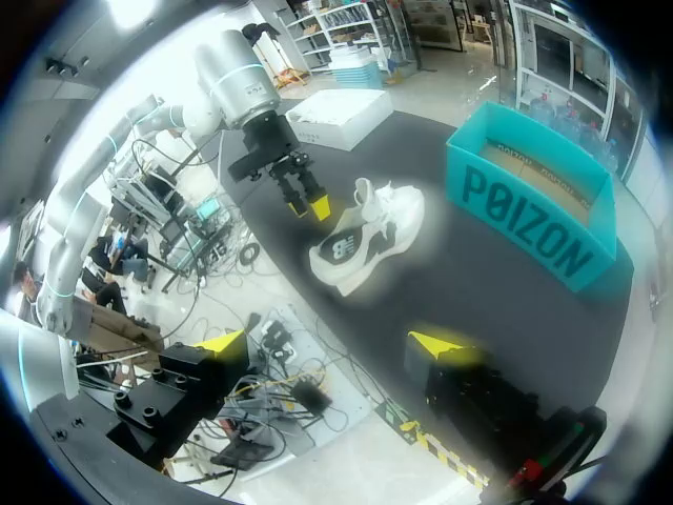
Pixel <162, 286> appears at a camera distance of 83 in.
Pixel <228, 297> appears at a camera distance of 63 in.
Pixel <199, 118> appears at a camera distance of 11 in.
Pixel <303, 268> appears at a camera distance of 20 in.
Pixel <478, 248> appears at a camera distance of 15 in.
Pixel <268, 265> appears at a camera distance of 63 in.
